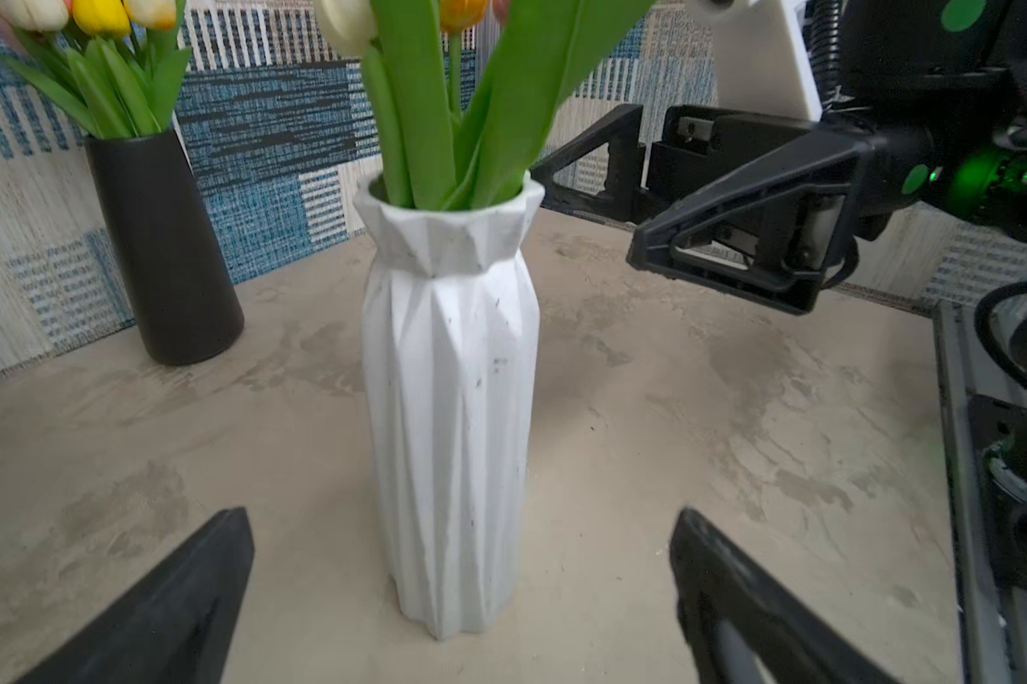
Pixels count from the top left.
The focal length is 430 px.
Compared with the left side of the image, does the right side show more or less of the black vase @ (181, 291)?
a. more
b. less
b
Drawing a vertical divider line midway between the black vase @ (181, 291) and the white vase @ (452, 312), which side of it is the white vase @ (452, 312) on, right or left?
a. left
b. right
b
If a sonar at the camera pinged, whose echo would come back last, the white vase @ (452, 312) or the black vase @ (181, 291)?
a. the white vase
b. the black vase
b
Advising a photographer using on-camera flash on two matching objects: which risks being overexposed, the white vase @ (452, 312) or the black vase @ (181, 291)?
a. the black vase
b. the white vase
b
